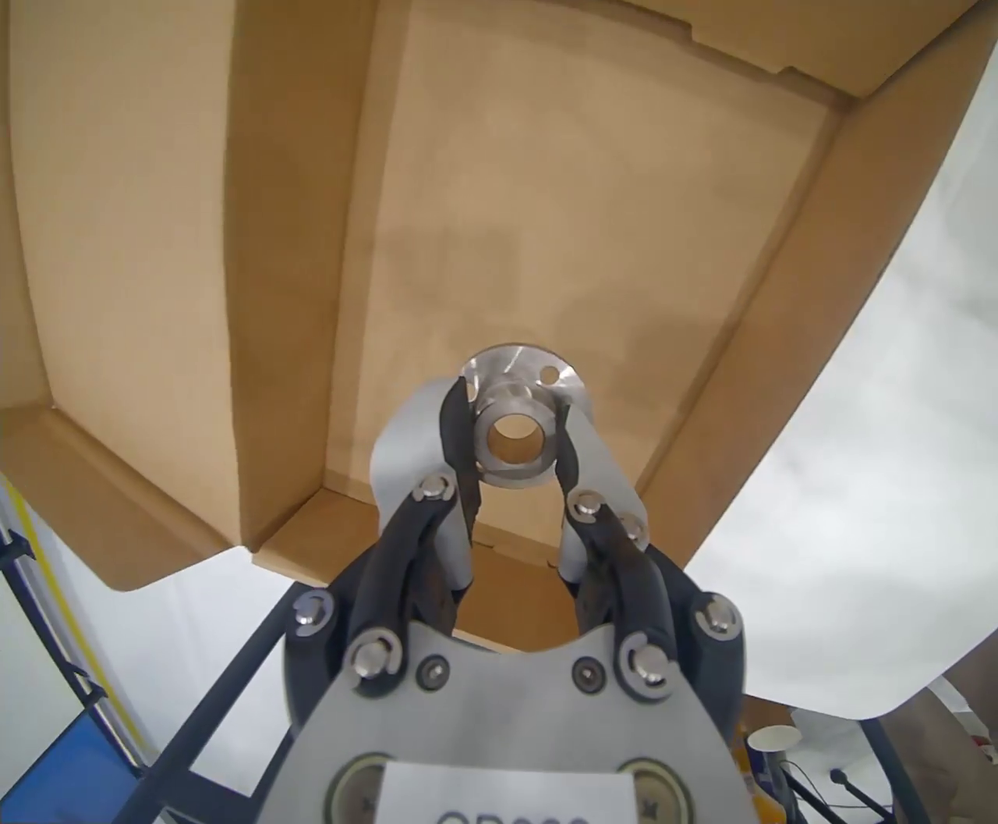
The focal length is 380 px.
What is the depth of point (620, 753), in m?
0.051
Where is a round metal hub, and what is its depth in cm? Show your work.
Location: (511, 378)
Opposite edges: (518, 344), (543, 482)
Span in the image = sqrt((543 - 518)^2 + (482 - 344)^2) = 140 px
Real span ≈ 5.0 cm
Depth = focal length * real span / span in the image = 380 * 5.0 / 140 = 13.6 cm
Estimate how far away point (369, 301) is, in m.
0.191
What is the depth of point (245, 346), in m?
0.143
